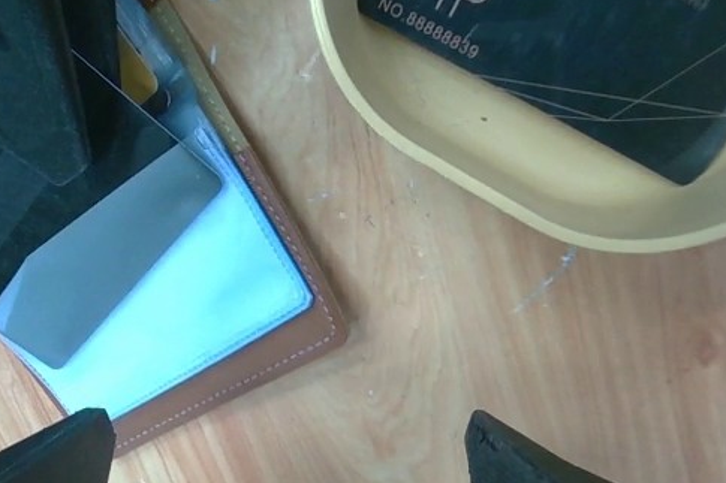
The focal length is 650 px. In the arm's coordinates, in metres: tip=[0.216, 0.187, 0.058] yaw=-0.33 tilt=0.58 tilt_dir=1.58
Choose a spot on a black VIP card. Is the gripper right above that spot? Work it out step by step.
Black VIP card: at (645, 62)
Spot straight below the gripper: (313, 368)
Error right in the image ≈ 0.072 m
Error up in the image ≈ 0.079 m
Image right, in the arm's axes = (cos(yaw), sin(yaw)) = (cos(-0.33), sin(-0.33)) = (0.946, -0.324)
Image up, in the arm's axes = (-sin(yaw), cos(yaw)) = (0.324, 0.946)
Move = error right · image right + error up · image up = 0.072 · (0.946, -0.324) + 0.079 · (0.324, 0.946) = (0.094, 0.051) m
New position = tip + move = (0.216, 0.187) + (0.094, 0.051) = (0.310, 0.238) m
Distance to move = √(0.094² + 0.051²) = 0.107 m
Lined up (within 0.02 m)? 0.107 ≥ 0.02, so no
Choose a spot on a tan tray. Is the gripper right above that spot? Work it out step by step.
Tan tray: at (562, 184)
Spot straight below the gripper: (313, 368)
Error right in the image ≈ 0.060 m
Error up in the image ≈ 0.052 m
Image right, in the arm's axes = (cos(yaw), sin(yaw)) = (cos(-0.33), sin(-0.33)) = (0.946, -0.324)
Image up, in the arm's axes = (-sin(yaw), cos(yaw)) = (0.324, 0.946)
Move = error right · image right + error up · image up = 0.060 · (0.946, -0.324) + 0.052 · (0.324, 0.946) = (0.074, 0.030) m
New position = tip + move = (0.216, 0.187) + (0.074, 0.030) = (0.290, 0.217) m
Distance to move = √(0.074² + 0.030²) = 0.080 m
Lined up (within 0.02 m)? 0.080 ≥ 0.02, so no
